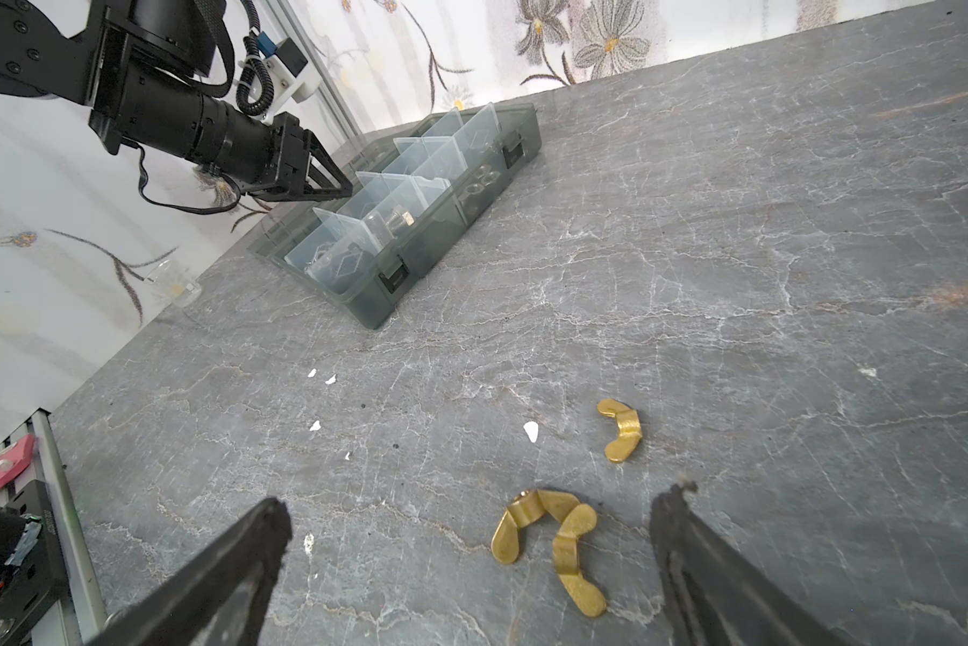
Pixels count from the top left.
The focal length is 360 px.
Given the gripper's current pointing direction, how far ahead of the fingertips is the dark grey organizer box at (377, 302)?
~24.2 cm.
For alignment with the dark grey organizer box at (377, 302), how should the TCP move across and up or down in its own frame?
Left: 7.9 cm, down: 5.3 cm.
